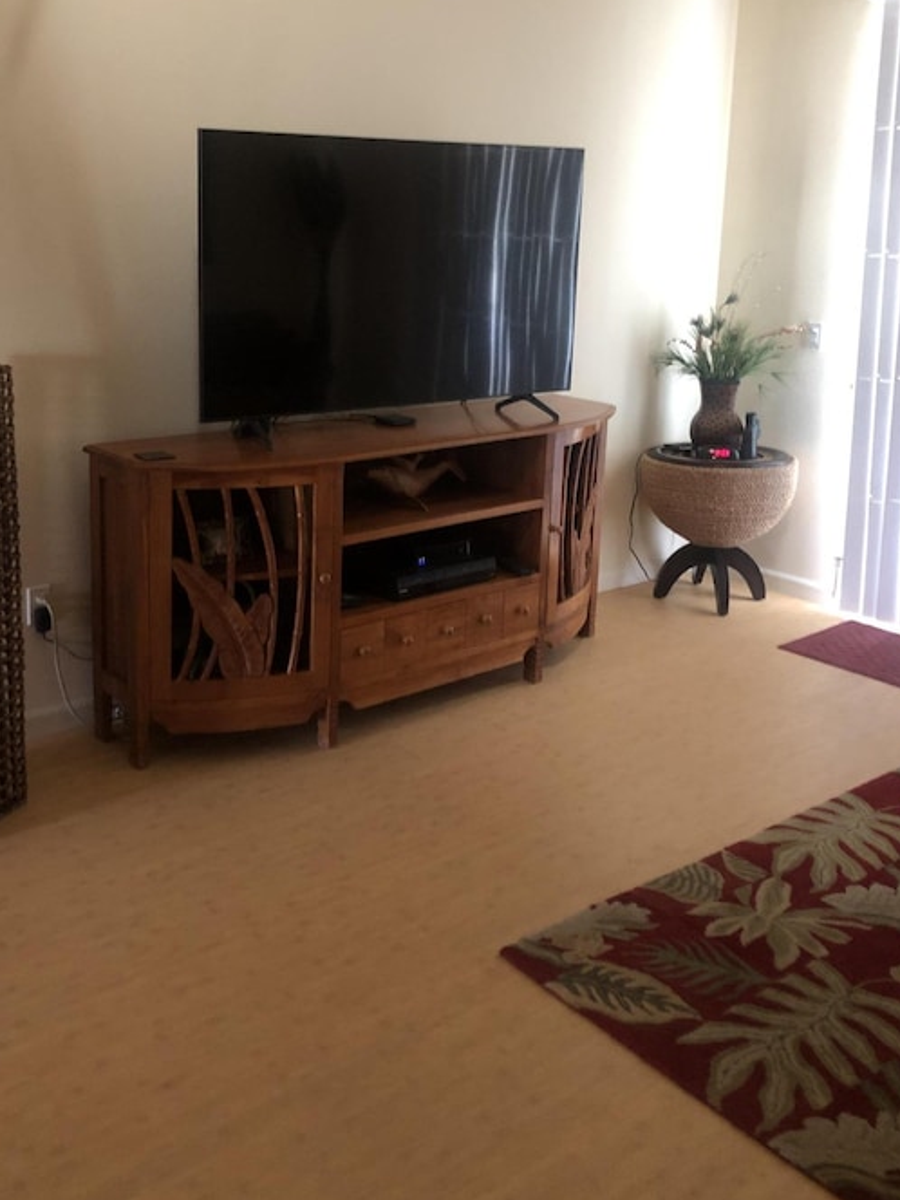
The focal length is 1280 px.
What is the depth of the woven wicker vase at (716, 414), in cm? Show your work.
Endpoints: (716, 378), (716, 449)
Real size ≈ 23.6 cm
Size in the image = 449 − 378 = 71 px
Distance = focal length × real size / size in the image = 1280 × 23.6 / 71 = 425.5 cm
